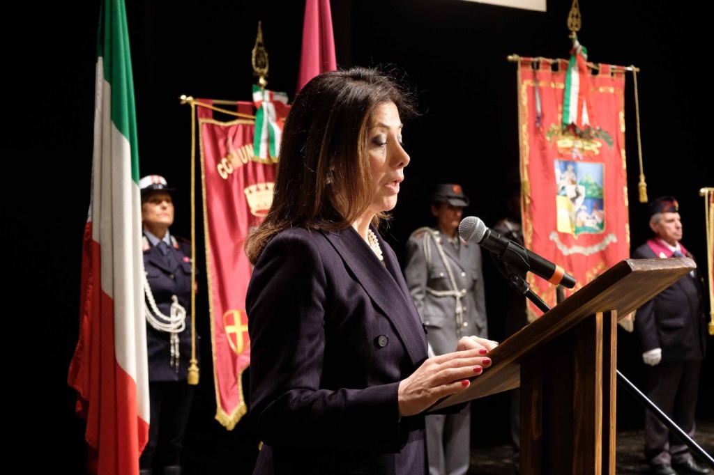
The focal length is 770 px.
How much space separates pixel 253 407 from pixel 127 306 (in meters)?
1.71

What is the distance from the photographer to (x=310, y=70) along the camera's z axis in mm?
3141

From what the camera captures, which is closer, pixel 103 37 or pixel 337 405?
pixel 337 405

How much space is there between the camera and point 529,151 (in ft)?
13.4

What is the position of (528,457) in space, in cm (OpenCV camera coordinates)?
(27, 34, 119)

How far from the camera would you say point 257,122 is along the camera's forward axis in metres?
3.89

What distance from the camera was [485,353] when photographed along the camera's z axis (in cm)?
111

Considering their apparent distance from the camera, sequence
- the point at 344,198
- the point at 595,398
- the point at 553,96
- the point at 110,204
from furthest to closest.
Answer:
the point at 553,96 → the point at 110,204 → the point at 344,198 → the point at 595,398

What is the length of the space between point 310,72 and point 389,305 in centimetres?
201

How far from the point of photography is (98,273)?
9.21 feet

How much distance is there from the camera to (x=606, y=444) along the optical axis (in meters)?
1.13

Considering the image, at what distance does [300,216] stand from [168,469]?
10.4 feet

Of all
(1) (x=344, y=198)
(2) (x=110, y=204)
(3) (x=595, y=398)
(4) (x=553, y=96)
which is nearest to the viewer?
(3) (x=595, y=398)

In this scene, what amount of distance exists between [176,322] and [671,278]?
329cm

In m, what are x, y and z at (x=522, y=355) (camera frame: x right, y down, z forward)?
(0.25, 0.18, 1.14)

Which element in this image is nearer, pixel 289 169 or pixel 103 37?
pixel 289 169

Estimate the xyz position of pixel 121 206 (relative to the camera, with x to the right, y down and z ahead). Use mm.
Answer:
(-847, -112, 2777)

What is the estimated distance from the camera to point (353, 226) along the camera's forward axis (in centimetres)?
142

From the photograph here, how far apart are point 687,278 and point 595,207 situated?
0.99 meters

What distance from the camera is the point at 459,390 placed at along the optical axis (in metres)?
1.10

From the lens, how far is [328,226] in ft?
4.33

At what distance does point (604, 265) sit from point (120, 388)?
2645 millimetres
